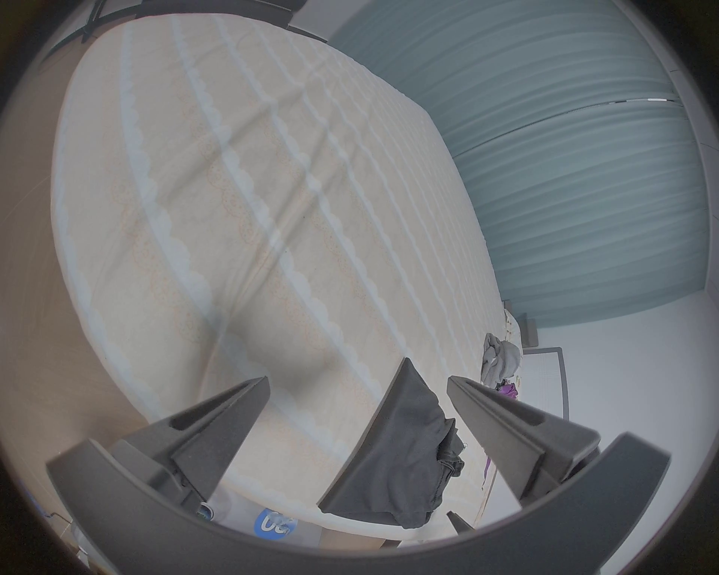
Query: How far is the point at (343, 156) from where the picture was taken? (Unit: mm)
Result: ~239 mm
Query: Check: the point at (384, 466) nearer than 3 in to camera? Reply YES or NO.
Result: NO
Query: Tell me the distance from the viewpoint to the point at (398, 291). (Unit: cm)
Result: ~27.4 cm
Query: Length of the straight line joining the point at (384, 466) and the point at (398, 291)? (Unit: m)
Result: ~0.226 m
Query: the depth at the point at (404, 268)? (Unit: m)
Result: ~0.297 m
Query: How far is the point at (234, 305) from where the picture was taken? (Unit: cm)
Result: ~12.5 cm
